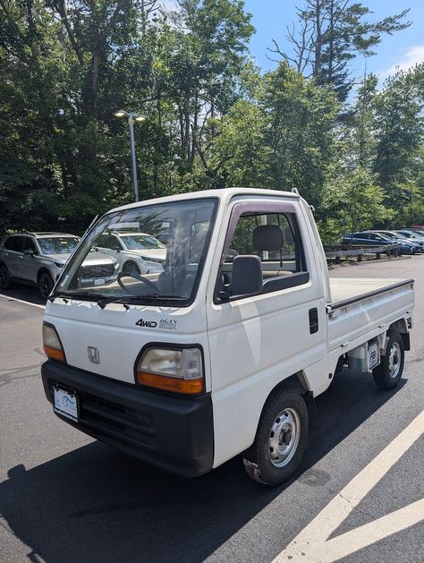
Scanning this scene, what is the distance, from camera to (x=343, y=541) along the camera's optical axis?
2369mm

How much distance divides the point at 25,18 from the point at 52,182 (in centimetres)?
818

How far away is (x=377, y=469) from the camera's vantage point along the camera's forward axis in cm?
308

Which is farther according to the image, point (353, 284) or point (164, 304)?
point (353, 284)

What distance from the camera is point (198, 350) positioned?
2.27m

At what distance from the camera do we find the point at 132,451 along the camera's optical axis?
2512 mm

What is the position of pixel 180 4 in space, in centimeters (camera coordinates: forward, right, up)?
(3073, -235, 2041)

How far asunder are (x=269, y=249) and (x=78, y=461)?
2.31 metres

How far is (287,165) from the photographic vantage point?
19219mm

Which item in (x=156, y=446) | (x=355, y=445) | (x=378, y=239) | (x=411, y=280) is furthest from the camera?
(x=378, y=239)

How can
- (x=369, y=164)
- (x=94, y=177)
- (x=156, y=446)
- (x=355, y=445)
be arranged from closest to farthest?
(x=156, y=446), (x=355, y=445), (x=94, y=177), (x=369, y=164)

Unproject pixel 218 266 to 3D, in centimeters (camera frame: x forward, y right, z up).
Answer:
(251, 4, 9)

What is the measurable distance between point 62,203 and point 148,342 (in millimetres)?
18160

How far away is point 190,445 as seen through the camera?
222 centimetres

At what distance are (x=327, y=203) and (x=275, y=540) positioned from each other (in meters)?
19.6

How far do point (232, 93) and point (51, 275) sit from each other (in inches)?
743

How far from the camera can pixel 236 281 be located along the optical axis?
96.9 inches

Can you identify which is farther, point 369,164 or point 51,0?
point 369,164

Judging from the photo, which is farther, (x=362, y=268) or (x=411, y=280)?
(x=362, y=268)

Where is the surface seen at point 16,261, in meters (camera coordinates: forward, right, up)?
(12.08, -5.67, 0.57)

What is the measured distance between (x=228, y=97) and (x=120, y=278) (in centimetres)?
2435

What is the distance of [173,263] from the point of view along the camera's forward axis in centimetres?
270

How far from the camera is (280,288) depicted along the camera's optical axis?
289 cm
